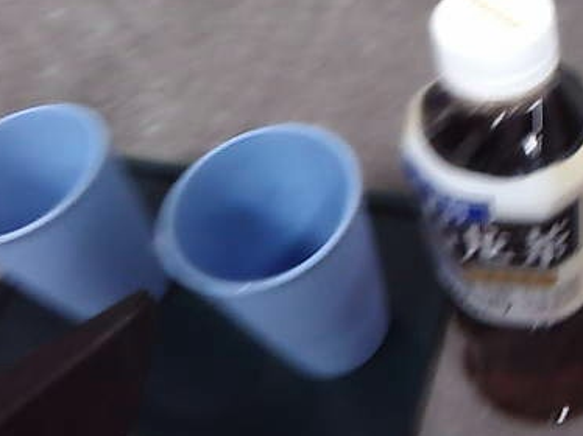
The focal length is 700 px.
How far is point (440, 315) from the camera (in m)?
0.34
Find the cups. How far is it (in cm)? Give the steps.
Location: (272, 237)
Edge pixels: (195, 164), (387, 305)
Span in pixels = √((387 − 195)² + (305 − 164)²) = 238 px
True span ≈ 11.0 cm
Distance from the camera = focal length × true span / span in pixels = 700 × 11.0 / 238 = 32.4 cm
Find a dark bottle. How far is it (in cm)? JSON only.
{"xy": [510, 209], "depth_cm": 18.9}
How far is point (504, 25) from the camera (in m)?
0.17
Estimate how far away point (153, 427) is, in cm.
33.8
